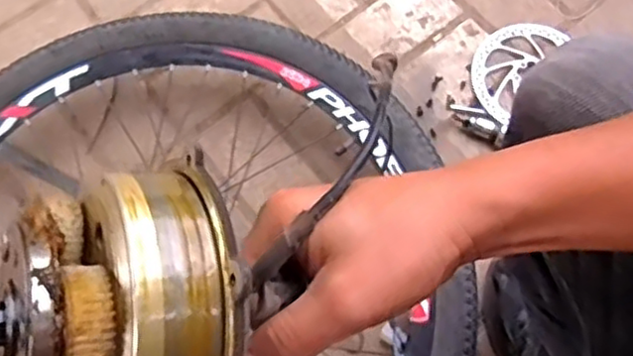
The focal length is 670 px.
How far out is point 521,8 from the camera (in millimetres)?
877

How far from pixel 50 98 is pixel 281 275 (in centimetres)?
59.9

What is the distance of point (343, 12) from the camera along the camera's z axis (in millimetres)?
894

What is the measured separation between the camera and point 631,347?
36.9cm

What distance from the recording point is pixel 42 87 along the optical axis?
2.573 feet

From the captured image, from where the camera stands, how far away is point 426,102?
839 millimetres

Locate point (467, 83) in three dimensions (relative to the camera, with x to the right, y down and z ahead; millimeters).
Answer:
(195, -123, 840)

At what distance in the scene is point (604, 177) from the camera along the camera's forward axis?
0.916 feet

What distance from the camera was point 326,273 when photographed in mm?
272

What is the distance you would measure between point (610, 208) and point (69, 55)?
26.34 inches

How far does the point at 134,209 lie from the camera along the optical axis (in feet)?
0.746

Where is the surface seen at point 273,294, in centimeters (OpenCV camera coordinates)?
(-1.7, 4.7, 28.3)

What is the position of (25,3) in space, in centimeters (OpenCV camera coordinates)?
(-40.4, -24.6, 92.6)

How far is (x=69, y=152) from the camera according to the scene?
841 mm
